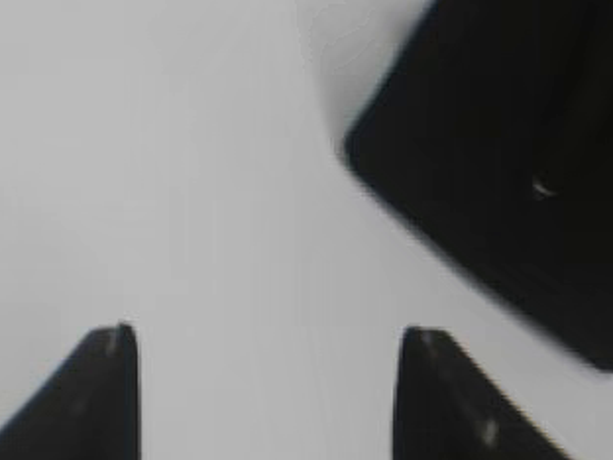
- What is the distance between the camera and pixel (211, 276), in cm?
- 36.6 centimeters
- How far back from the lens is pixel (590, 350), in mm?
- 376 millimeters
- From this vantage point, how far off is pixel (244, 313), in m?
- 0.359 meters
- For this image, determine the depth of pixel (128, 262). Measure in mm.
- 362 millimeters
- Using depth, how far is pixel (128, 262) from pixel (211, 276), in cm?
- 3.2 centimeters
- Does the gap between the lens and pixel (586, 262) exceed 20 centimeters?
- Yes
